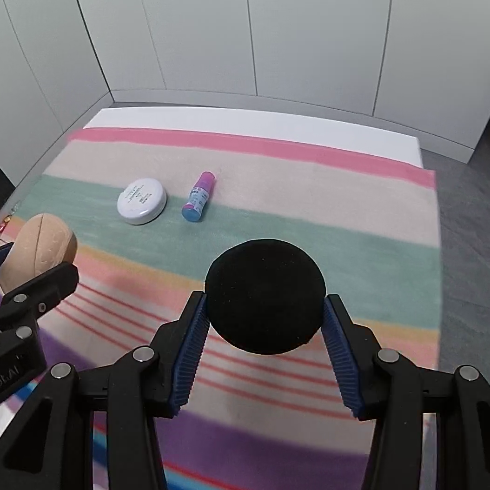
Operator: Quick check: is the black puff too wide for fingers that open to 3 cm?
Robot: yes
Operator: Down or up: in the picture, where is the striped cloth at (264, 453) compared with the black puff?
Robot: down
